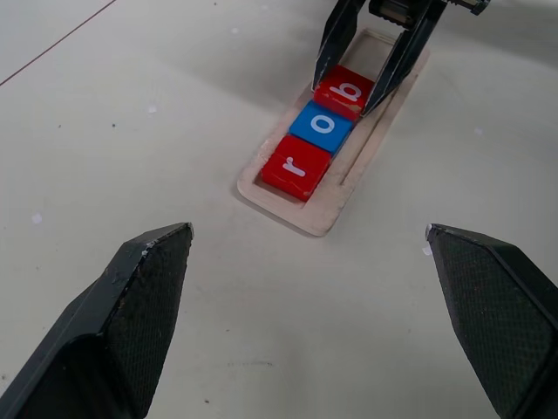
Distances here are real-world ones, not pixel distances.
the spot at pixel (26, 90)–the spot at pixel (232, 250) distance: 7.1 inches
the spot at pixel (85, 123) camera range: 8.4 inches
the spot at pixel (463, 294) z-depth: 3.3 inches
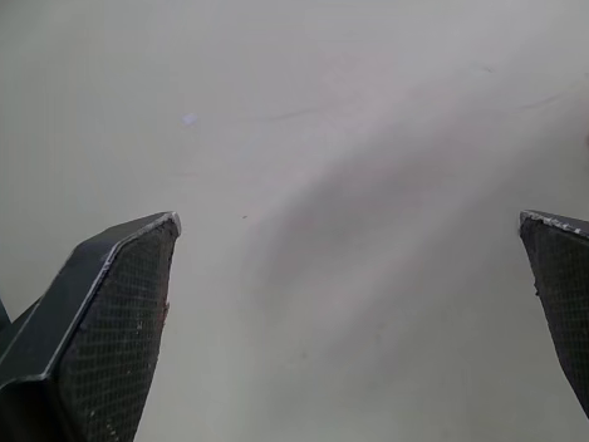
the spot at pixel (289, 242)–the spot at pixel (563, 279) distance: 3.6 inches
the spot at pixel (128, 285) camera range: 3.0 inches
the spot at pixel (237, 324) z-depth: 6.2 inches
